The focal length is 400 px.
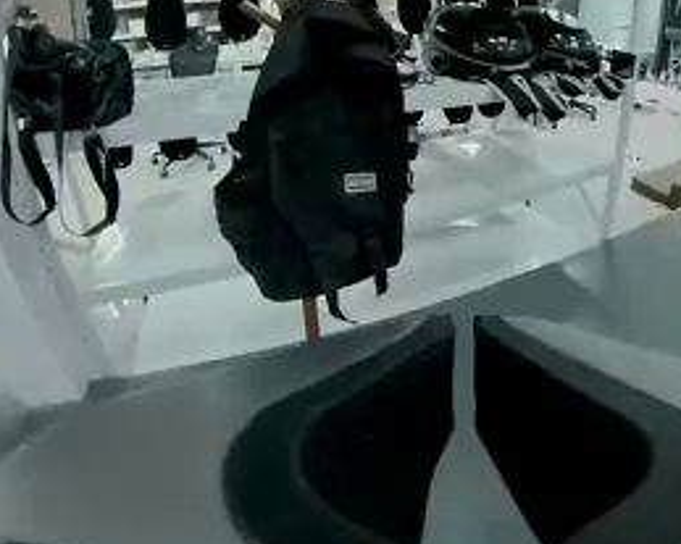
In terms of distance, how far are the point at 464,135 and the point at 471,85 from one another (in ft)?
2.76

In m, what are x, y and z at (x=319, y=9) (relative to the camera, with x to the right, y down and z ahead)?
(-0.047, -0.346, 0.468)

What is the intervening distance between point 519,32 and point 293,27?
94.5 centimetres

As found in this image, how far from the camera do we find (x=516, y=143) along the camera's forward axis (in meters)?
1.69

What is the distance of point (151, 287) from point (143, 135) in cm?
42.7

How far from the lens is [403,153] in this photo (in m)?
0.60

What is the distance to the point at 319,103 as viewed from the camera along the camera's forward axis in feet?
1.76

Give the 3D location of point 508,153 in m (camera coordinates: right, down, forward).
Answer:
(0.725, -0.488, 1.577)

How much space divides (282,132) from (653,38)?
18.402ft

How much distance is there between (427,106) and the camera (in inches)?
40.31

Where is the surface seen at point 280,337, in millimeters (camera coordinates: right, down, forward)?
(-204, 224, 1459)

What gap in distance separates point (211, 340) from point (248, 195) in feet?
3.44

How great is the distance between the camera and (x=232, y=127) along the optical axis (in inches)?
37.10

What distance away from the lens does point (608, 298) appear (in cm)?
125.7

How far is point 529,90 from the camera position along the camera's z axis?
987 millimetres

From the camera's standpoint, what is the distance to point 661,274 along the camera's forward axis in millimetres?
1280

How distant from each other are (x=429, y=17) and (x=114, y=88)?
40.05 inches

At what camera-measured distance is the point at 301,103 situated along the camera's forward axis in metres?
0.52
